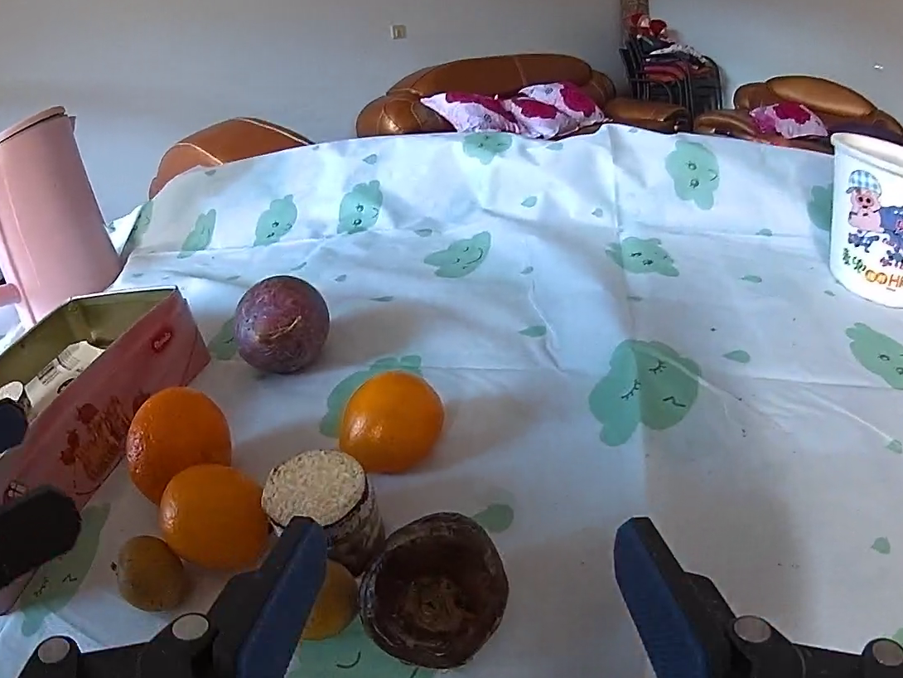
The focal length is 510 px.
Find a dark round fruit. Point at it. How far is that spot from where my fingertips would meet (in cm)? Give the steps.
Where the fingertips would meet: pixel (471, 532), depth ≈ 12.9 cm
Dark round fruit: pixel (279, 312), depth ≈ 22.6 cm
Forward = object depth - fingertip depth = 22.6 - 12.9 = 9.7 cm
Right of the fingertips ≈ -8.9 cm
Down from the fingertips ≈ -7.4 cm
Total distance = √(forward² + right² + down²) = √(9.7² + (-8.9)² + (-7.4)²) = 15.1 cm
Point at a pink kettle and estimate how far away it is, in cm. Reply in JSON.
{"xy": [68, 253], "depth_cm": 39.1}
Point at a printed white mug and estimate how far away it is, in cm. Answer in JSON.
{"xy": [868, 234], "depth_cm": 23.0}
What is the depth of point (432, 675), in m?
0.12
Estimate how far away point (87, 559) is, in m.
0.16
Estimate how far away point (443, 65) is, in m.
2.58
